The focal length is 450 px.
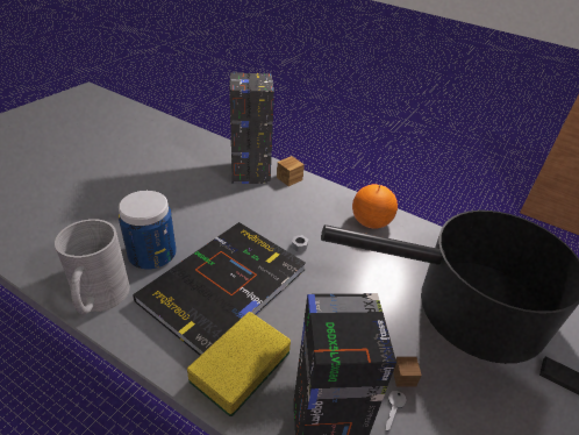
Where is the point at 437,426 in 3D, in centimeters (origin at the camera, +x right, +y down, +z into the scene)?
(18.0, 25.4, 53.7)

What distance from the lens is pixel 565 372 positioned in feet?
1.930

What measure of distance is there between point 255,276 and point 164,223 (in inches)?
6.12

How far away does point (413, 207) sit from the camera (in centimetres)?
199.2

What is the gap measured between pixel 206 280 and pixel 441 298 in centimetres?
34.1

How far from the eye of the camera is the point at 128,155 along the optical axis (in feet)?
3.108

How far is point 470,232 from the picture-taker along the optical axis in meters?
0.708

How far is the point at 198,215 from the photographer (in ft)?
2.662

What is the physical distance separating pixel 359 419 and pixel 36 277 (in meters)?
0.522

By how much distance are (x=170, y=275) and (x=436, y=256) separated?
0.388 m

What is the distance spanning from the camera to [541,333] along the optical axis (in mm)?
564

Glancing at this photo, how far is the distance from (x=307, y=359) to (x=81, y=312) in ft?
1.092

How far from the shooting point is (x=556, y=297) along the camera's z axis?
25.58 inches

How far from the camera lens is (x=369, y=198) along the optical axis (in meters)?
0.769

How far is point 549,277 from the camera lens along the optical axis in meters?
0.667

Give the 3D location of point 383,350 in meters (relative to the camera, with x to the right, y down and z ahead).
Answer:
(0.079, 0.113, 0.375)

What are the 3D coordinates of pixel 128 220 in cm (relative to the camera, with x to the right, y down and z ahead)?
(-22.8, 0.4, 64.2)
